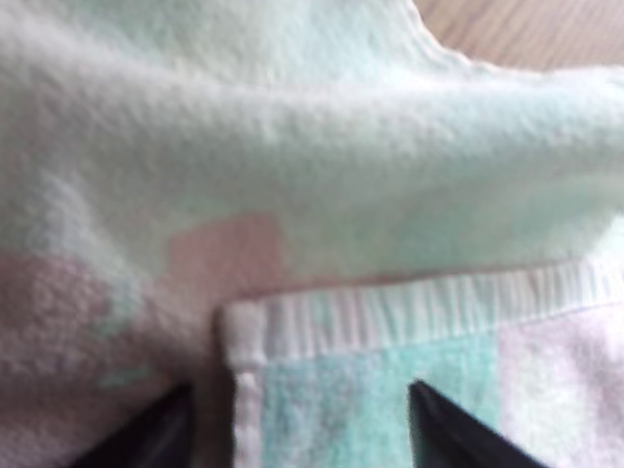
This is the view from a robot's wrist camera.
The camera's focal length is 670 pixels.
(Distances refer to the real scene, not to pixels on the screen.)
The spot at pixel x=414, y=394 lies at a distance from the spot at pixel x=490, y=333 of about 4.9 centimetres.
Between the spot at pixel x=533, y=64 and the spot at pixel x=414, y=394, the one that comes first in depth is the spot at pixel x=414, y=394.
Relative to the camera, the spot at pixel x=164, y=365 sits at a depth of 12.4 centimetres.
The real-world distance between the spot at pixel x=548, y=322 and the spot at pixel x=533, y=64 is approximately 7.2 centimetres.
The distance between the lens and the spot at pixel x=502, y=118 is 14.2 centimetres.
